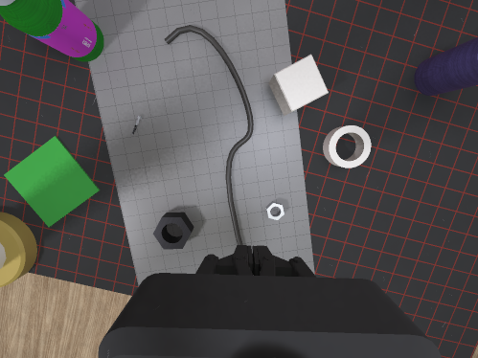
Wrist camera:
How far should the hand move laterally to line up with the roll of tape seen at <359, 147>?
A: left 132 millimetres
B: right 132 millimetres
B
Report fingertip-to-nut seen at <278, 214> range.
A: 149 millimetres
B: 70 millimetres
A
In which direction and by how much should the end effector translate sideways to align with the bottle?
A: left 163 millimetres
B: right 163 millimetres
A
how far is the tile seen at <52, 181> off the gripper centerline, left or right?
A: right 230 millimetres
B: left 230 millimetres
B
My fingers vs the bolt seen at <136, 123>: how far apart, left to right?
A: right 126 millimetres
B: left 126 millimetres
B
